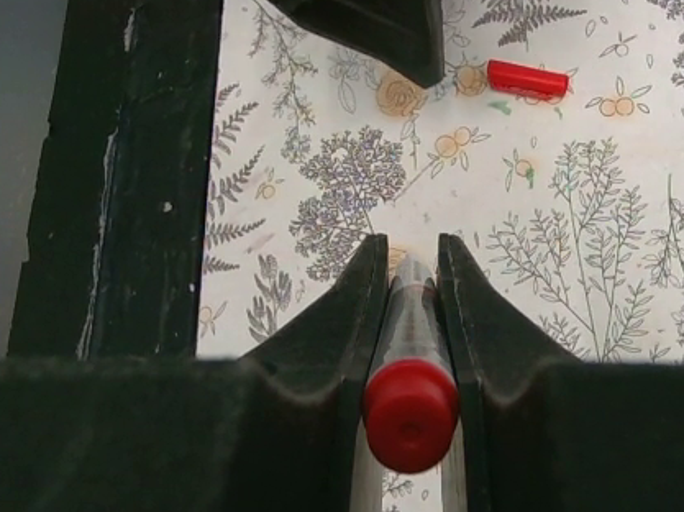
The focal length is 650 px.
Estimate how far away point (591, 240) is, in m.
0.303
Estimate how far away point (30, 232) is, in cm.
39.0
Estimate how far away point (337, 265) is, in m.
0.332
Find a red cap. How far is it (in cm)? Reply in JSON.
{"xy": [409, 397], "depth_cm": 6.8}
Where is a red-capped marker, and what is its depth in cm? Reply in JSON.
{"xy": [525, 81], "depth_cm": 32.7}
